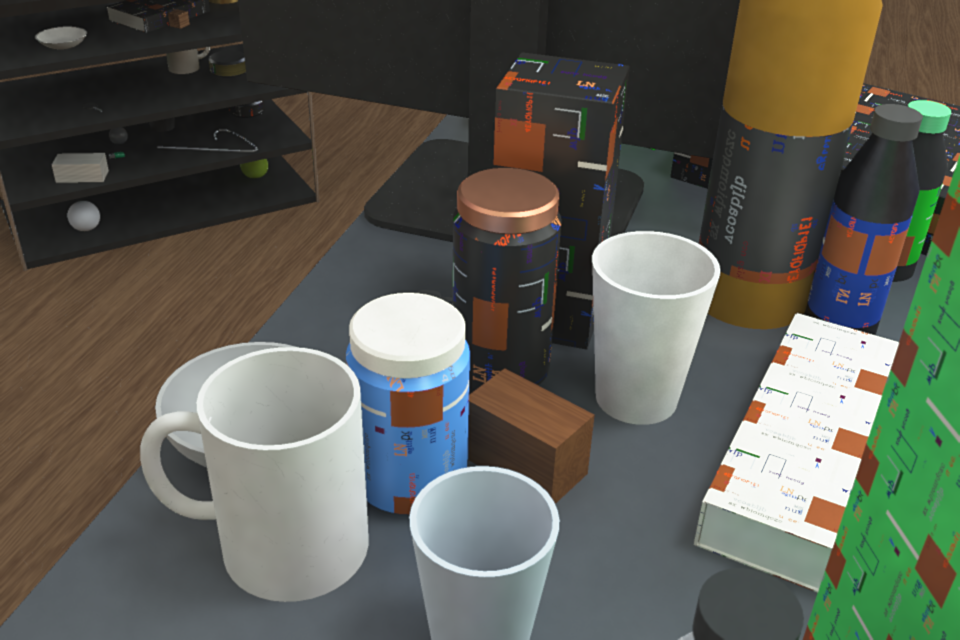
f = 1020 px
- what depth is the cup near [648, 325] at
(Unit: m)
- 0.606 m
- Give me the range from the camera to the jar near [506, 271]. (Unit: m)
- 0.618 m
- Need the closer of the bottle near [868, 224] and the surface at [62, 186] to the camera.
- The bottle near [868, 224]
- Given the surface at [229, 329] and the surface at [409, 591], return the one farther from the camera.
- The surface at [229, 329]
